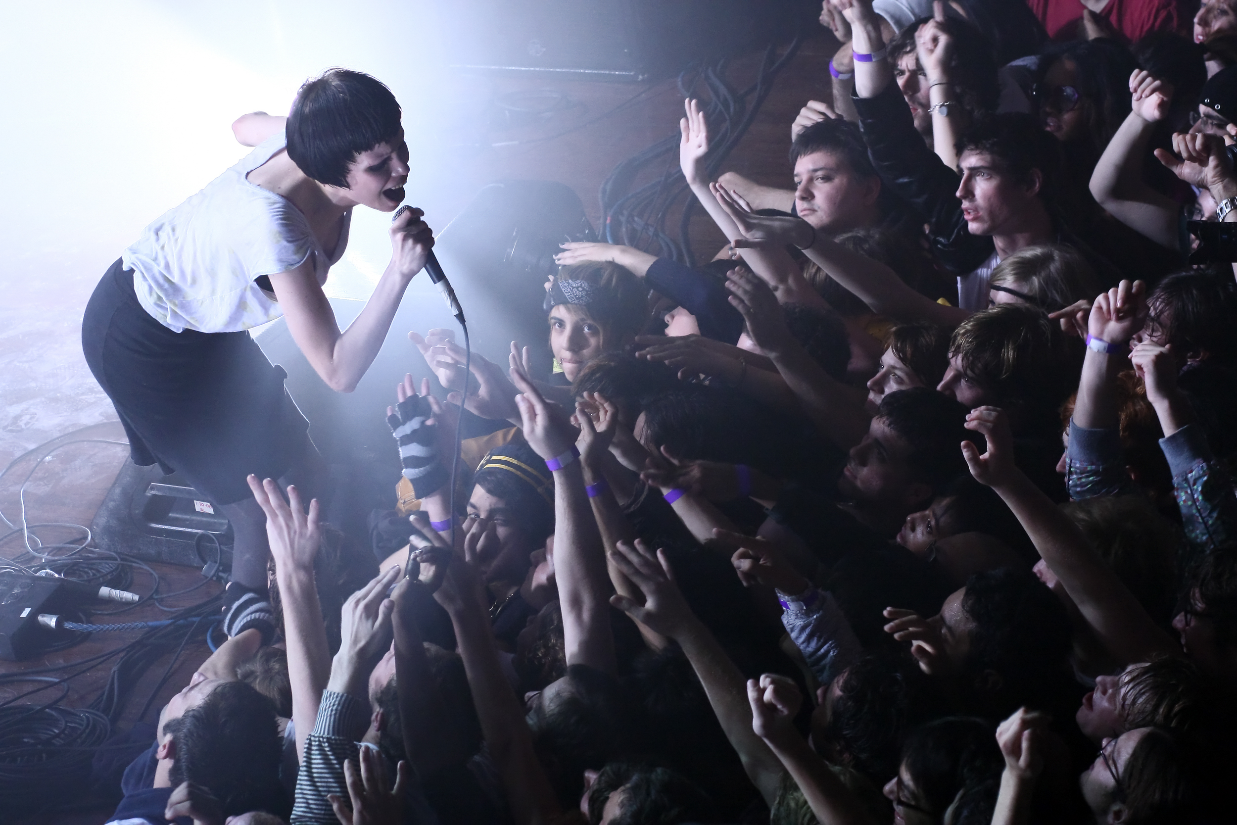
The distance between the lens and the handheld microphone seen at 437,276 is 6 feet.
The estimated depth of the spot at 634,402 from the camera is 7 feet.
Seen from the camera, the black skirt lies at a depth of 7 feet.
The handheld microphone seen at 437,276 and the black skirt seen at 191,394 are 2 feet apart.
The spot at 688,315 is at a depth of 9 feet.
